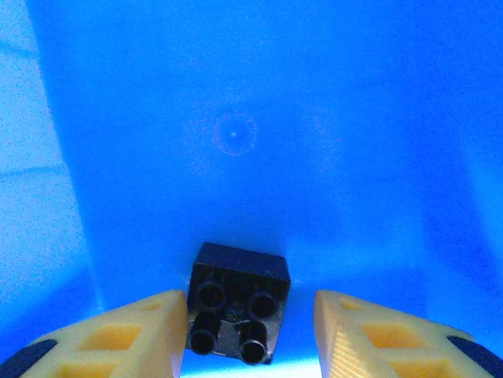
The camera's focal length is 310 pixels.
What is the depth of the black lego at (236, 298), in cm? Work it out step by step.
True size ~ 3.5 cm
Edge pixels: (225, 357), (246, 250)
Apparent size = sqrt((246 - 225)**2 + (357 - 250)**2) = 109 px
Distance from the camera = focal length * true size / apparent size = 310 * 3.5 / 109 = 10.0 cm
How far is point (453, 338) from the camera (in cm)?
6.2
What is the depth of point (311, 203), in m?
0.110
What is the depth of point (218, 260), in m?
0.100
